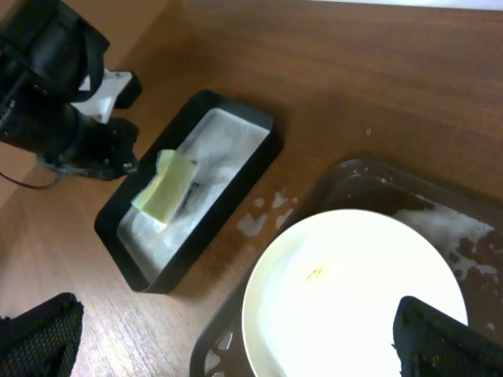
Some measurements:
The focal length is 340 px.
Operator: distance camera the foamy sponge at 158,200
(Unit: millimetres)
Robot: 412 millimetres
Operator: The smeared plate at 349,261: left or right of the hand?
Robot: Right
Operator: How far ahead, along the approach direction, is the smeared plate at 349,261 from the gripper fingers? (Unit: millimetres)
Robot: 192 millimetres
Operator: What left-right shift would put the TCP in line with the foamy sponge at 158,200? (Unit: millimetres)
Robot: Left: 95 millimetres
